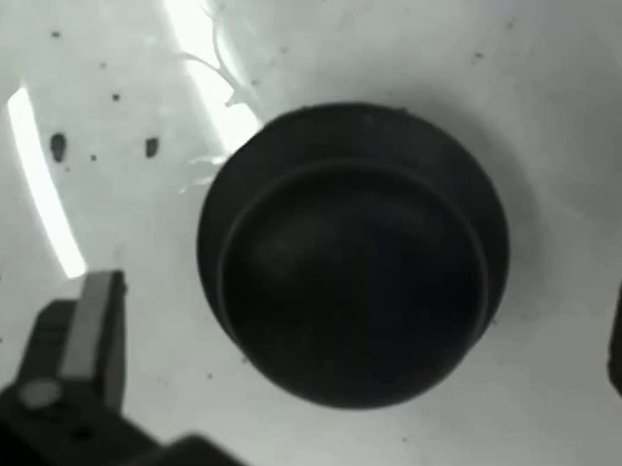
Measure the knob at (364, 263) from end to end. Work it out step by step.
True size ≈ 5.9 cm
Edges: (251, 139), (457, 364)
Apparent size = sqrt((457 - 251)^2 + (364 - 139)^2) = 305 px
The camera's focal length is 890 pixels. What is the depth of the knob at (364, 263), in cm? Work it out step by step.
Depth = focal length * true size / apparent size = 890 * 5.9 / 305 = 17.2 cm
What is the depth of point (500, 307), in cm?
20.7
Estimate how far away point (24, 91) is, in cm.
21.7
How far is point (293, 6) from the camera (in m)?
0.199
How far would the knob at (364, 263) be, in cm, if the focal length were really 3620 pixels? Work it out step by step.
Depth = focal length * true size / apparent size = 3620 * 5.9 / 305 = 70.0 cm
